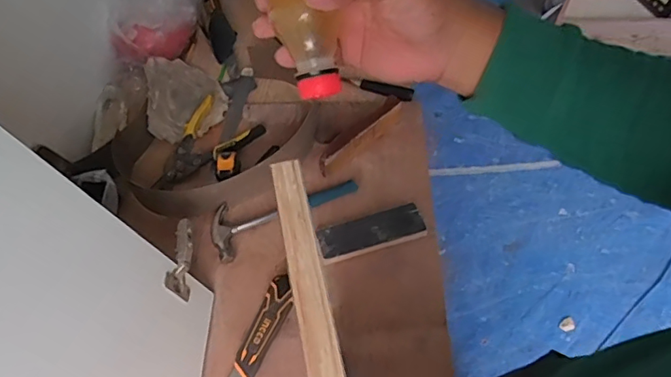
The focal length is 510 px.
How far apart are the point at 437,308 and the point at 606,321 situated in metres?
0.805

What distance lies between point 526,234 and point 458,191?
0.784ft

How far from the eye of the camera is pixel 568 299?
1.402 metres

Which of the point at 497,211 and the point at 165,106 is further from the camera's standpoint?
the point at 497,211

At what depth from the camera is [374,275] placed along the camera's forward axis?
80.9 cm

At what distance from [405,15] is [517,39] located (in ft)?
0.272

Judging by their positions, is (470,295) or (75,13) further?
(470,295)

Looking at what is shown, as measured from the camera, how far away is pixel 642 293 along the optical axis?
1403 millimetres

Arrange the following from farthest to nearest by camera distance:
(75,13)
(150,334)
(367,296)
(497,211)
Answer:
1. (497,211)
2. (75,13)
3. (367,296)
4. (150,334)

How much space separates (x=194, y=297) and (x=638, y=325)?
47.42 inches

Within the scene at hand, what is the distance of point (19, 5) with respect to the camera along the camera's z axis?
832mm

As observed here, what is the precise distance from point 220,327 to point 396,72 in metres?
0.530

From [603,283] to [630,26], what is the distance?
0.991 metres

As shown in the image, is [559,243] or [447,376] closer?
[447,376]

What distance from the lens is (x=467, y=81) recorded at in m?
0.359

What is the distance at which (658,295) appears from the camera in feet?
4.601

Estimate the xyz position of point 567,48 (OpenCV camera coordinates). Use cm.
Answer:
(16.1, -9.7, 35.8)

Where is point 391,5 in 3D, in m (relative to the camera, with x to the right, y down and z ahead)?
(0.036, -0.116, 0.327)

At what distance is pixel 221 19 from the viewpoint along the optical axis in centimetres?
110.5

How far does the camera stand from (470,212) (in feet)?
5.059

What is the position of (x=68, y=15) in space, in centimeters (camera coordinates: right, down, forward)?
(-45.7, -29.7, 87.8)

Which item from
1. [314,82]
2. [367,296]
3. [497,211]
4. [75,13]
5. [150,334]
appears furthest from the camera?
[497,211]

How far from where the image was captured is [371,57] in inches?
14.67
